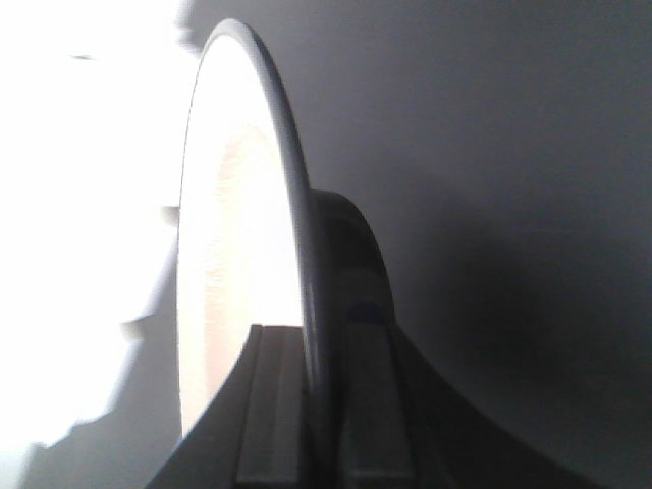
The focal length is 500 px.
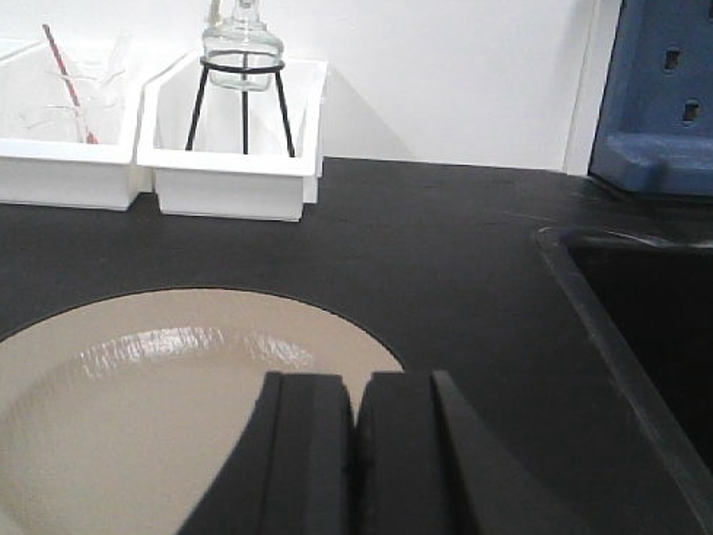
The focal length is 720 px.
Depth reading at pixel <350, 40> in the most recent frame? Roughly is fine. Roughly 79 cm from the viewpoint.
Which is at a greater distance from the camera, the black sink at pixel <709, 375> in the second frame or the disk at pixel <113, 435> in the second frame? The black sink, by depth.
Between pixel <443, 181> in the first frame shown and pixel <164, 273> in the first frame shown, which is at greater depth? Pixel <164, 273> in the first frame shown, by depth.
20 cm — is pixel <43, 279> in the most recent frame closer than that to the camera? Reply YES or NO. NO
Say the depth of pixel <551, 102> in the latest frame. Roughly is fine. That's 82 cm.
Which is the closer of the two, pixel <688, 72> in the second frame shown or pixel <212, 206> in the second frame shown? Pixel <212, 206> in the second frame shown is nearer.
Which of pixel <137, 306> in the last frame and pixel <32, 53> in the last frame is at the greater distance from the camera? The farther one is pixel <32, 53> in the last frame.
